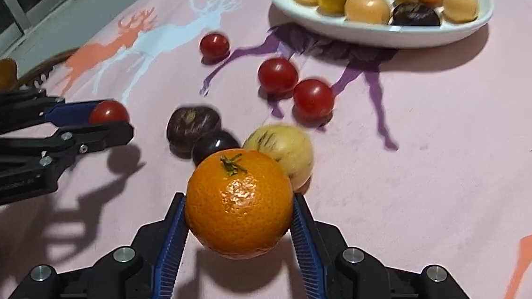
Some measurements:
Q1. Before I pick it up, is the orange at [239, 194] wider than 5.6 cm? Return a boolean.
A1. false

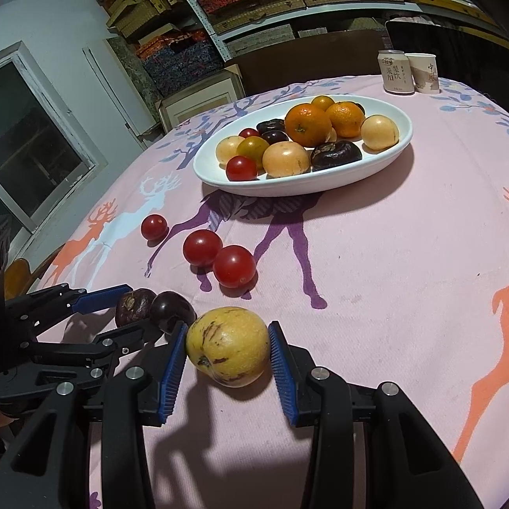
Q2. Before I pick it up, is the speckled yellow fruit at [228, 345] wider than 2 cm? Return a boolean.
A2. true

